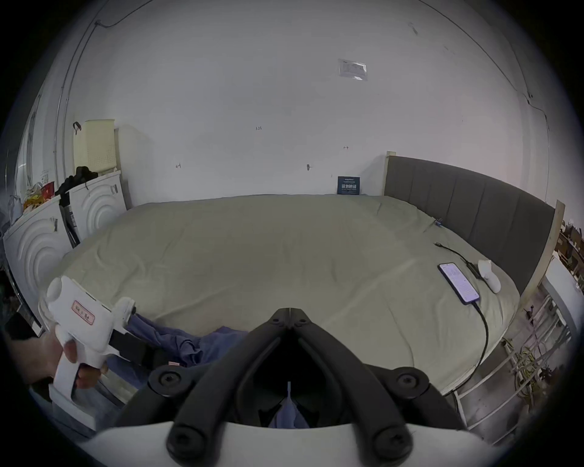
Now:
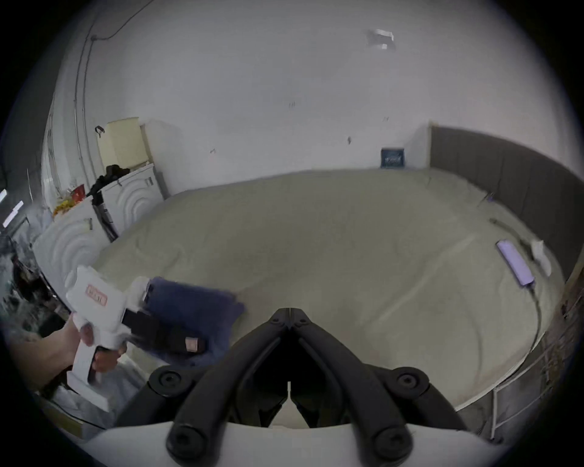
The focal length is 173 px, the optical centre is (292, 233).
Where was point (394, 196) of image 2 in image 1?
[341, 223]
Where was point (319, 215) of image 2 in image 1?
[267, 239]
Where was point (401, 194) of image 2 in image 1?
[349, 221]
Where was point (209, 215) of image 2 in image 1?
[168, 231]
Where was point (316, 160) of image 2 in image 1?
[275, 185]
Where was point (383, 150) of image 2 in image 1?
[340, 178]
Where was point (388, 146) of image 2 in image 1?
[345, 174]
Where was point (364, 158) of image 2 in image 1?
[321, 185]
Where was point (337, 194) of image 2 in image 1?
[288, 220]
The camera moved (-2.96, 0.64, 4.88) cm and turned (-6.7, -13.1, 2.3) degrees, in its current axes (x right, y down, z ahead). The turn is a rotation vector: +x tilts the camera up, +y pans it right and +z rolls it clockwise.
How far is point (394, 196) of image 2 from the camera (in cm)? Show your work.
In image 1: (341, 223)
Lens distortion: too large to triangulate
Depth by eye ≈ 52.0 cm
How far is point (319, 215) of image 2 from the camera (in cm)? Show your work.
In image 1: (267, 239)
Lens distortion: small
Corrected for the turn = (267, 239) rotated by (6.7, 13.1, -2.3) degrees = (307, 219)
Disparity in x = 307 − 319 = -12 px
Pixels from centre = 307 − 292 = 15 px
Depth = (focal length × move right − pixels from centre × move ahead) / disparity = (173 × (-2.96) − 15 × 4.88) / (-12) = (-512.08 − 73.2) / (-12) = -585.28 / (-12) = 48.8 cm
